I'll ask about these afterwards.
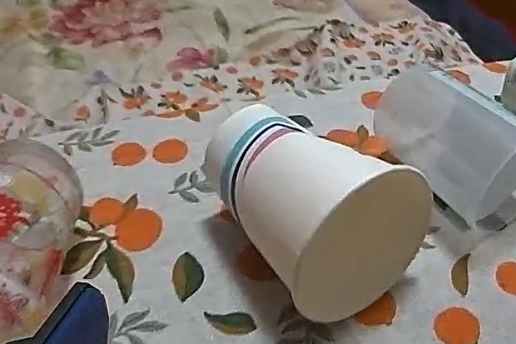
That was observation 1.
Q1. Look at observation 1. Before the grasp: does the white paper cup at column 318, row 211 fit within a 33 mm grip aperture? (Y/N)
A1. N.

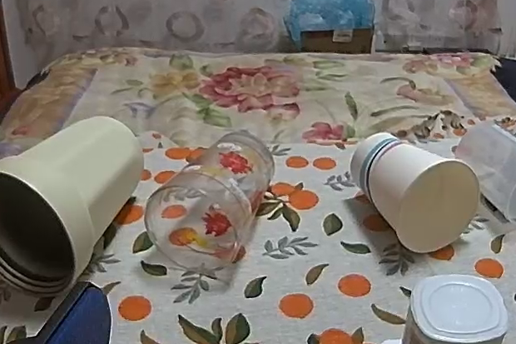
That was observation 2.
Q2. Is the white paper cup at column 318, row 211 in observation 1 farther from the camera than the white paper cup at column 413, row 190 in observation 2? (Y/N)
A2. N.

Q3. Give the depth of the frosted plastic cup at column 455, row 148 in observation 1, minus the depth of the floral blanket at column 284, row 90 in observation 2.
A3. -1098 mm.

